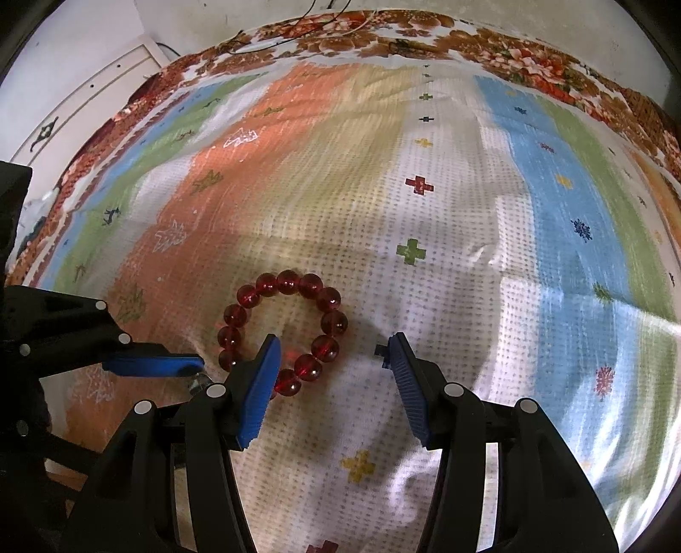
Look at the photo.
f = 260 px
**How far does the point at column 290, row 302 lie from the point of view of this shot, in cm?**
roughly 14 cm

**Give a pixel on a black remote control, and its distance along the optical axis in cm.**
not in the image

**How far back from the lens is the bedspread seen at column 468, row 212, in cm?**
roughly 15 cm

